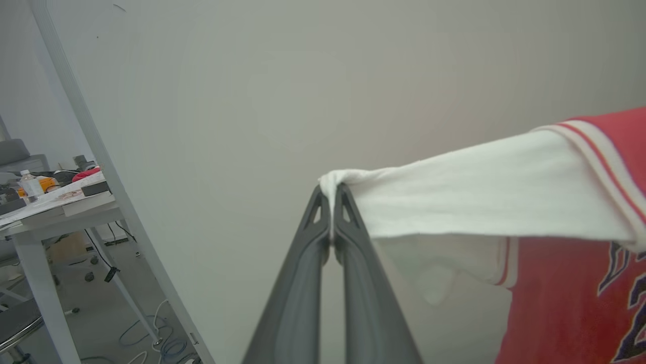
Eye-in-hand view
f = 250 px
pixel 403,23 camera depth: 13 in
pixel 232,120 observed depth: 14 in
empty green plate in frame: nope
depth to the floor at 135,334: 44 in
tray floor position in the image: tray floor not found
